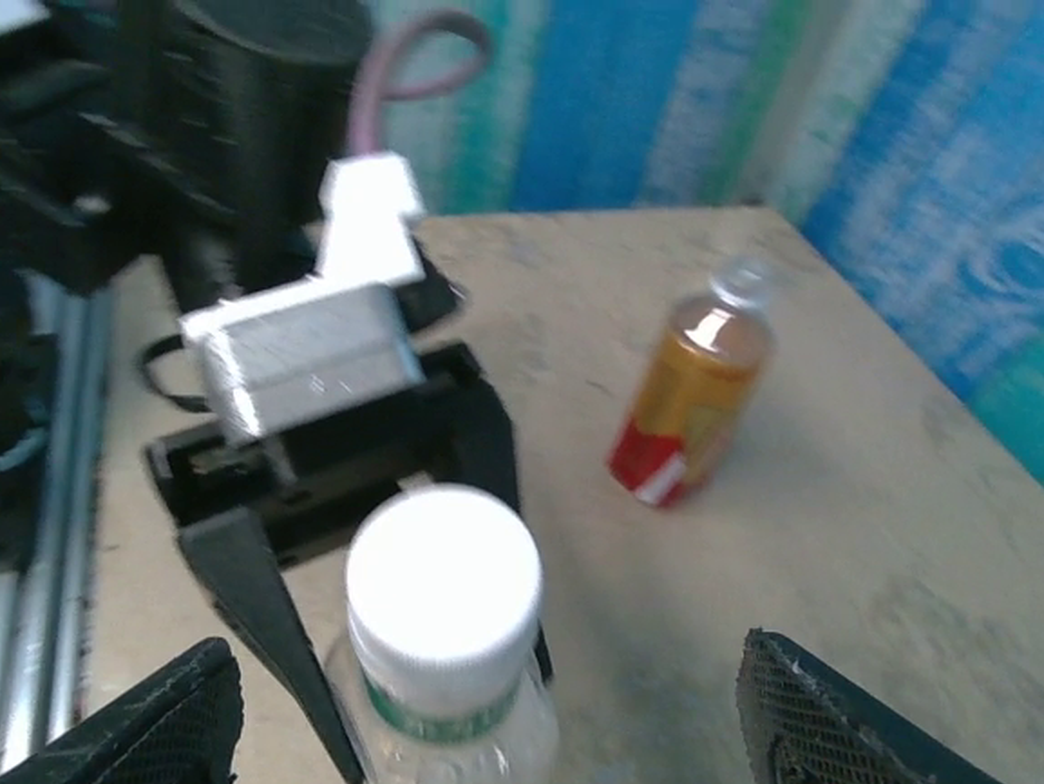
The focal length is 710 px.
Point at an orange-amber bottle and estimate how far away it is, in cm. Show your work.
Position in the image: (715, 352)
Edges: (654, 358), (746, 401)
Size in pixels = sqrt((746 - 654)**2 + (401 - 358)**2) = 102 px
True size ~ 6.1 cm
Depth = focal length * true size / size in pixels = 710 * 6.1 / 102 = 42.5 cm
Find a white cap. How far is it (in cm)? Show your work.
Position in the image: (446, 578)
Edges: (444, 486), (444, 714)
Size in pixels = 714 - 486 = 228 px
True size ~ 4.6 cm
Depth = focal length * true size / size in pixels = 710 * 4.6 / 228 = 14.3 cm
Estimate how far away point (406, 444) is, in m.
0.208
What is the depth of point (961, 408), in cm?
62.9
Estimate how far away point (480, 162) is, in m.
0.758
